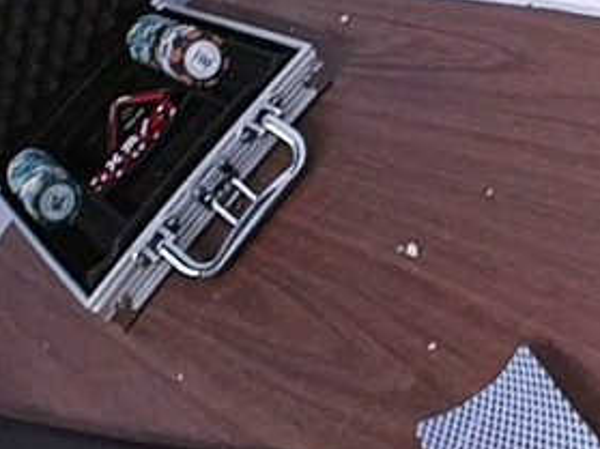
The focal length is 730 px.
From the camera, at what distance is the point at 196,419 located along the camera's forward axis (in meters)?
0.364

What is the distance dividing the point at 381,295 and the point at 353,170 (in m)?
0.087

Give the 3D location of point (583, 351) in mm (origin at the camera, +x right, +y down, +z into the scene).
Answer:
(115, 53, 280)

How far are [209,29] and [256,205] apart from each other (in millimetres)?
181

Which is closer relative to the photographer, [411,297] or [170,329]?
[411,297]

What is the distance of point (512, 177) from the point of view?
0.348 metres

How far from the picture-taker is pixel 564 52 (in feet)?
1.239

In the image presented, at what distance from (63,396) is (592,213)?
1.055 feet

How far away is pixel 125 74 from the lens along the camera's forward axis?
1.861 ft

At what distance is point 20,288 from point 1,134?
12.4 centimetres

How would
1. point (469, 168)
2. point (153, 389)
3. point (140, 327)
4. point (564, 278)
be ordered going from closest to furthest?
point (564, 278) → point (469, 168) → point (153, 389) → point (140, 327)

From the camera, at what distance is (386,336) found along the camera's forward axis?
33.4 cm

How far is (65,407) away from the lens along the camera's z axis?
1.384 feet

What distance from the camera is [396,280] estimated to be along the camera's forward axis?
0.348 m

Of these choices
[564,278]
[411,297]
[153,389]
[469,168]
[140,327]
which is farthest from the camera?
[140,327]

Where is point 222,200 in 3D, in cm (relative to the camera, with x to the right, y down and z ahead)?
(-4.6, -1.4, 43.0)

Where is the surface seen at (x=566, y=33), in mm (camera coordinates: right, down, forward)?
(149, -110, 386)

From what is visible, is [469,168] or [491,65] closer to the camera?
[469,168]

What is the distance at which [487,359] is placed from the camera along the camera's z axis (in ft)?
0.984

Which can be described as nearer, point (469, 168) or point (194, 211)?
point (469, 168)

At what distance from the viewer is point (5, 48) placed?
0.523 m

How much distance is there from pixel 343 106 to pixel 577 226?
17.9cm

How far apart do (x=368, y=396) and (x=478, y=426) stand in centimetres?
5.7
